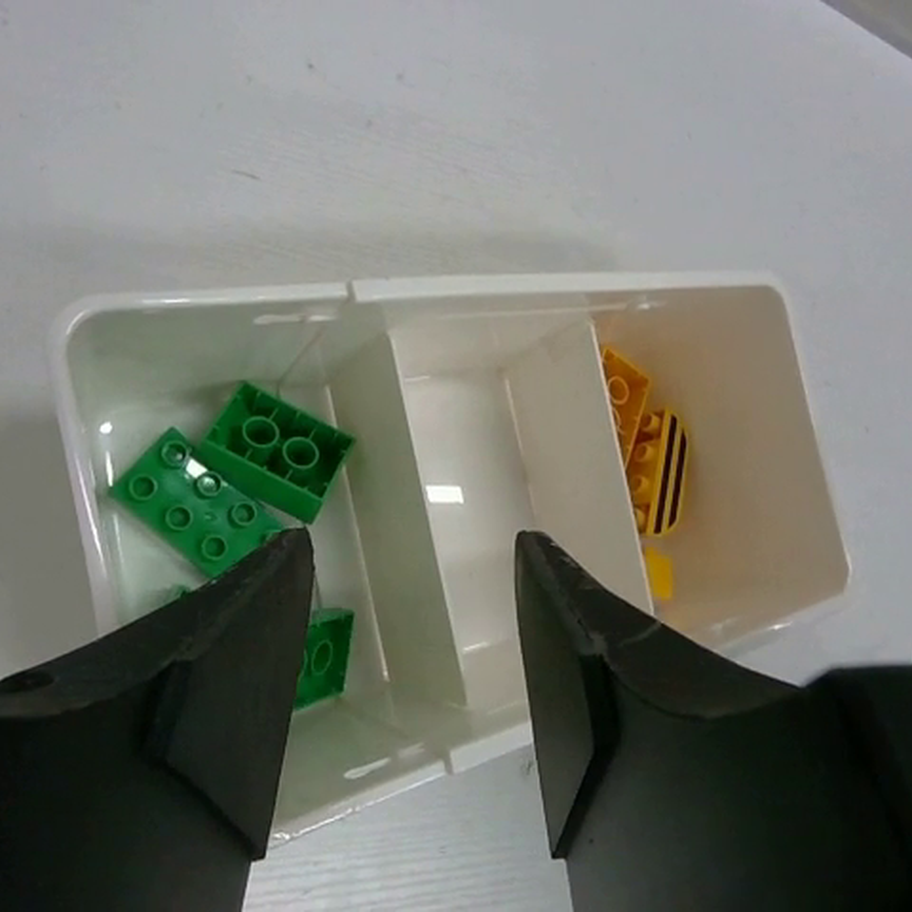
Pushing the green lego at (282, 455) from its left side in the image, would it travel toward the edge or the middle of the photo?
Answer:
the middle
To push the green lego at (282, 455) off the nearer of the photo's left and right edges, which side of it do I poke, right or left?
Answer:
right
